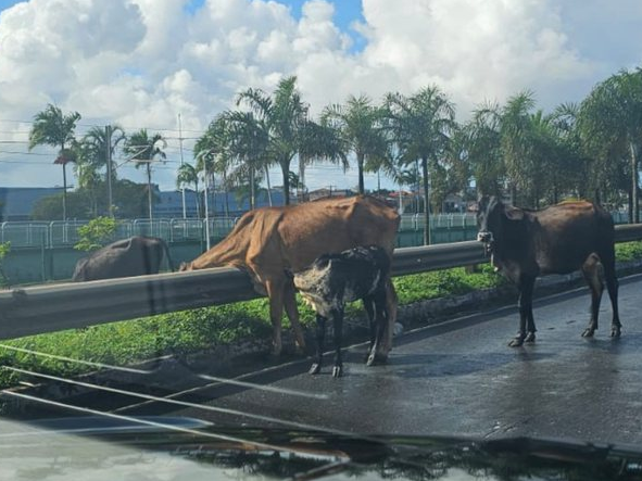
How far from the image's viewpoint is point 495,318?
39.1 ft

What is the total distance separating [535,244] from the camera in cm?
1015

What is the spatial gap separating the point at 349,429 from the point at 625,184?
3180 cm

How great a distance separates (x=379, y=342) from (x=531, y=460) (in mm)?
5040

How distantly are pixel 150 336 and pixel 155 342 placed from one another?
38 centimetres

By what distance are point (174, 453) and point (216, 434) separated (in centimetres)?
56

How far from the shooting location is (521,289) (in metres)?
9.73

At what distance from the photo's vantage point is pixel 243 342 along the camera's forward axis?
9.05 m

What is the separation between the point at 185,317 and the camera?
9566 mm

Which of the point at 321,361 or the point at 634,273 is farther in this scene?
the point at 634,273

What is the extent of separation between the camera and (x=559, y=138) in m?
31.3

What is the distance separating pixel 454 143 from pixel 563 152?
12.5 feet

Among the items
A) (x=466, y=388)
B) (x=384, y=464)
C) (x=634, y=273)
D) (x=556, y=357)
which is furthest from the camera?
(x=634, y=273)

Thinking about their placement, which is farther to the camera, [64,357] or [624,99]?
[624,99]

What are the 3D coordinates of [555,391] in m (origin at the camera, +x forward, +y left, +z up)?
(7.39, -1.90, -1.23)

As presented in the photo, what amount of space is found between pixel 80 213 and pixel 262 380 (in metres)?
48.3

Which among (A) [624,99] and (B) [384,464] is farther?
(A) [624,99]

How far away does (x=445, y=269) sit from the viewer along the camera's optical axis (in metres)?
14.4

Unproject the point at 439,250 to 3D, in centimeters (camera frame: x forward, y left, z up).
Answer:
(1303, -170, -14)

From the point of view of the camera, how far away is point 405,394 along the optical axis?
24.1 ft

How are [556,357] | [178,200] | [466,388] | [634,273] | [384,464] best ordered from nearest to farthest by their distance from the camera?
1. [384,464]
2. [466,388]
3. [556,357]
4. [634,273]
5. [178,200]

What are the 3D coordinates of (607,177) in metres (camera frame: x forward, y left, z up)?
(31.77, -9.99, 2.19)

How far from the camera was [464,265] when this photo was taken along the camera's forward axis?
14.0 m
